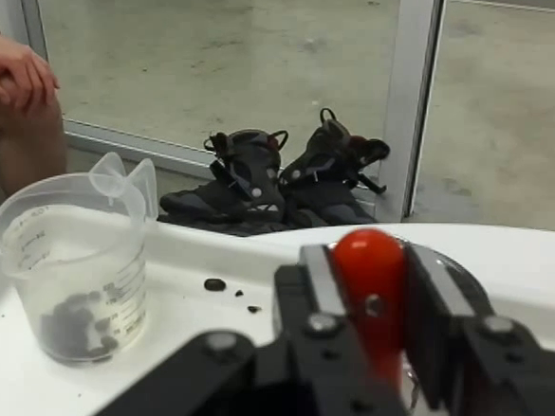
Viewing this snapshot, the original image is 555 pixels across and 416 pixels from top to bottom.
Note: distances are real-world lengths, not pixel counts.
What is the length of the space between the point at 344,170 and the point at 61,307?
1.28 m

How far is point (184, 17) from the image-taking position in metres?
2.84

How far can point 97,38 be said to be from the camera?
2657 mm

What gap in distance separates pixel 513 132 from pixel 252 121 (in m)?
0.79

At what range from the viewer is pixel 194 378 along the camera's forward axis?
110 millimetres

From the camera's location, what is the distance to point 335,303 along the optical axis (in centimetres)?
13.9

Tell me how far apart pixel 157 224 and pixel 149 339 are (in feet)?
0.28

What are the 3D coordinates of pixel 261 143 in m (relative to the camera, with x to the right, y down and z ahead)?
(-0.039, -0.150, 1.625)

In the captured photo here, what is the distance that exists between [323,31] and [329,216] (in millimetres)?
1308

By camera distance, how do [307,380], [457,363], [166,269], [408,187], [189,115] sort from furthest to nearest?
[189,115], [408,187], [166,269], [457,363], [307,380]

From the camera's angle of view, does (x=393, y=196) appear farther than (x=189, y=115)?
No

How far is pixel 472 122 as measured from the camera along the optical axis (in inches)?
86.89

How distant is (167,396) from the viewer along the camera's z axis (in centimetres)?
10.6

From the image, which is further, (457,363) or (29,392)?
(29,392)

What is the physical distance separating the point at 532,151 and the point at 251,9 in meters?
1.37

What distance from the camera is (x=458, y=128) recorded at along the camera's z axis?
2.17m

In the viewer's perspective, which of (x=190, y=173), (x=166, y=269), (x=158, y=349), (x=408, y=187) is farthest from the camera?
(x=190, y=173)

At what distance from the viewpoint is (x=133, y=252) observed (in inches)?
14.46

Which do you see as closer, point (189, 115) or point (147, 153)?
point (147, 153)

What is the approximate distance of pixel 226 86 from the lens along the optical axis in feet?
7.63

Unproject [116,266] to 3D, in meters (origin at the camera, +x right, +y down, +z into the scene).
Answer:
(-0.084, 0.031, 0.358)

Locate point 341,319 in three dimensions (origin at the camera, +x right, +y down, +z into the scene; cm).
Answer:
(1.2, 2.1, 13.2)

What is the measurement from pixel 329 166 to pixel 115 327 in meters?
1.24
